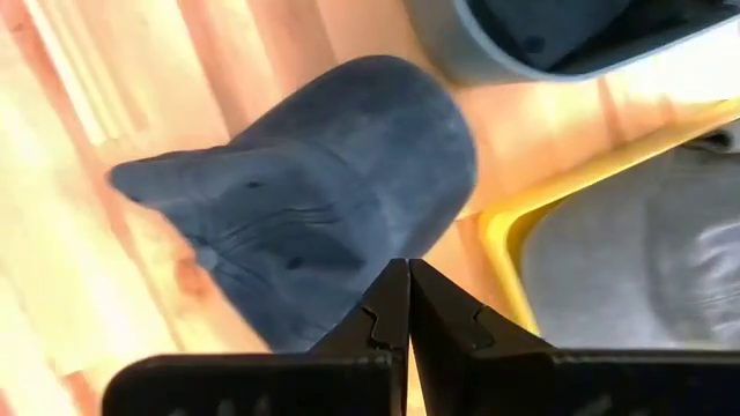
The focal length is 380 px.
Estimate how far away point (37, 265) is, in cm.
25.4
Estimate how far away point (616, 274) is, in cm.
23.9
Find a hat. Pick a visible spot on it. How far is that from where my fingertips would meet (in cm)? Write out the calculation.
Where the fingertips would meet: pixel (414, 272), depth: about 10.9 cm
Hat: pixel (313, 208), depth: about 21.6 cm
Forward = object depth - fingertip depth = 21.6 - 10.9 = 10.7 cm
Right of the fingertips: about -4.8 cm
Down from the fingertips: about -1.9 cm
Distance = sqrt(forward^2 + right^2 + down^2) = sqrt(10.7^2 + (-4.8)^2 + (-1.9)^2) = 11.9 cm
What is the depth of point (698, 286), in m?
0.224
